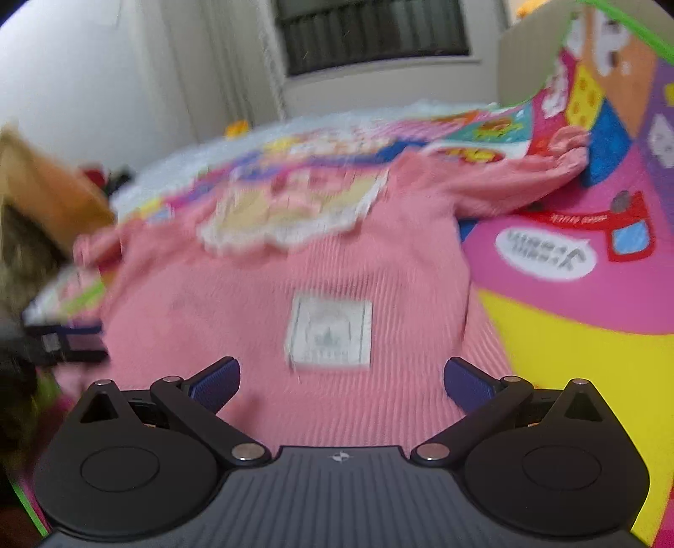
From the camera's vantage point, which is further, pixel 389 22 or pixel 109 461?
pixel 389 22

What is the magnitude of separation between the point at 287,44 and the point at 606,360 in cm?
270.0

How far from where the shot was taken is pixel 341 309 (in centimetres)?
19.5

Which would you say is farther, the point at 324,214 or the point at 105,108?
the point at 105,108

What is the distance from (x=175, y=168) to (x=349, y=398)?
1.213 meters

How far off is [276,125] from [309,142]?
2.272ft

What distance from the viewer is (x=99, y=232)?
0.503 meters

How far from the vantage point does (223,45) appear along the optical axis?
71.33 inches

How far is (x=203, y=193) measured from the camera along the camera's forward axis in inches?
21.51

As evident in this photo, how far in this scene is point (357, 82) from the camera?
1890 mm

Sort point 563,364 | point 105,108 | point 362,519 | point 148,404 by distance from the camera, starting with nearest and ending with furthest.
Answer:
point 362,519
point 148,404
point 563,364
point 105,108

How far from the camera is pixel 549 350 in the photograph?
149mm

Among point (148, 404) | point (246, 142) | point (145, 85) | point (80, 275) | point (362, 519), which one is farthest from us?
point (145, 85)

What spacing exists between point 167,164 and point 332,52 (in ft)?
5.059

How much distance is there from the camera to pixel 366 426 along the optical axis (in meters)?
0.137

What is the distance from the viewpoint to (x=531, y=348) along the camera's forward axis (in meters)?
0.154

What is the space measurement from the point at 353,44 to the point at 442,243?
234.9 centimetres

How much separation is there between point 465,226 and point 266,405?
0.223m

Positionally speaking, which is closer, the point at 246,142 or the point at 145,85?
the point at 246,142

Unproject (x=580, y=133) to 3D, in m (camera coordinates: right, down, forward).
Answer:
(0.282, -0.182, 0.257)

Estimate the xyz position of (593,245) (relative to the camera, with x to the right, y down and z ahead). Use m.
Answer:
(0.211, -0.035, 0.199)

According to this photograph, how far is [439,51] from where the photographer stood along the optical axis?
1.620 meters

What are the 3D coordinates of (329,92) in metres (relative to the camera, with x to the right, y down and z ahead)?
(-0.093, -1.428, 1.991)
